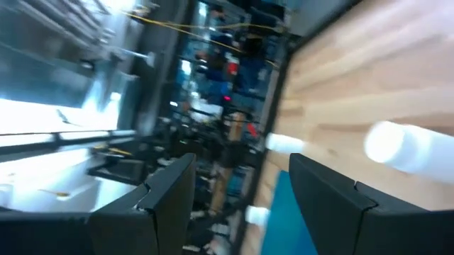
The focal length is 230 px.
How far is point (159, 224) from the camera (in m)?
0.061
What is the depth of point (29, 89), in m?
2.201
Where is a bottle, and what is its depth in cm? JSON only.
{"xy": [407, 147], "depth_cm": 17.8}
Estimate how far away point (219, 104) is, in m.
4.451
